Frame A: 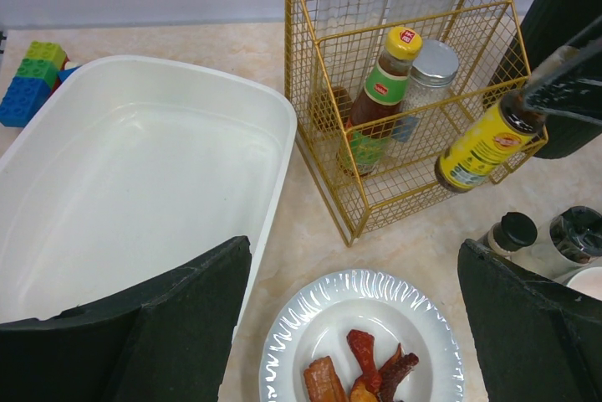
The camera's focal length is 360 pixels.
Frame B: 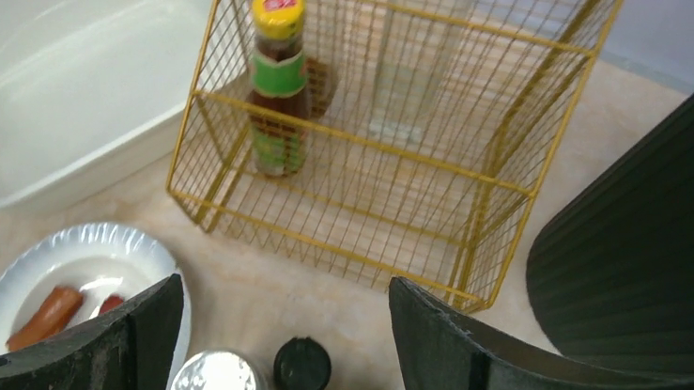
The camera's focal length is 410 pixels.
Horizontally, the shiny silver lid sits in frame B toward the left.
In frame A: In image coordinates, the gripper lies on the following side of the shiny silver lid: left.
